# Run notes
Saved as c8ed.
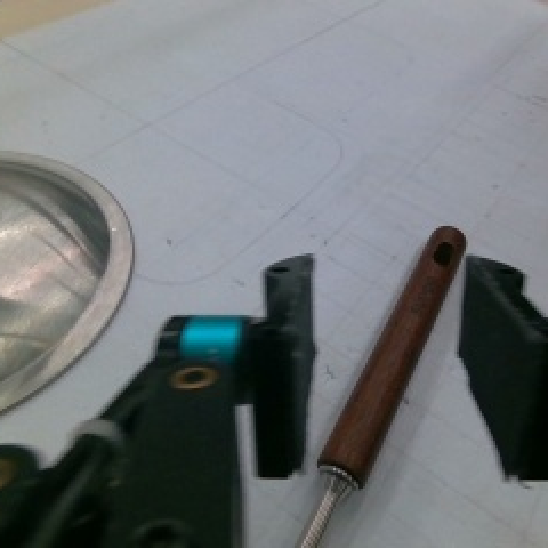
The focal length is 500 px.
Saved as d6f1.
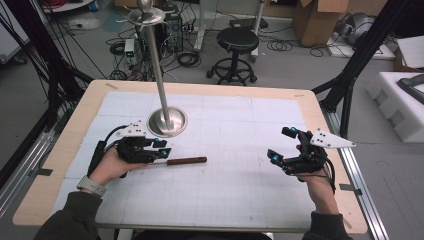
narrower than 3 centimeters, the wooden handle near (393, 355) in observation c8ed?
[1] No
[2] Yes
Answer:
[2]
